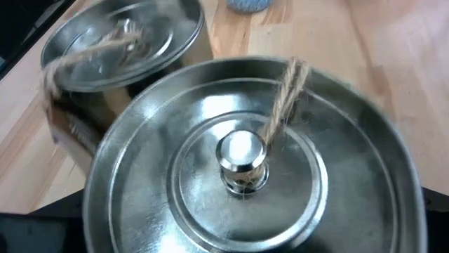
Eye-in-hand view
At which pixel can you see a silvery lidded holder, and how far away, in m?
column 241, row 161, 0.076 m

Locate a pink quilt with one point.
I don't see any pink quilt in this image.

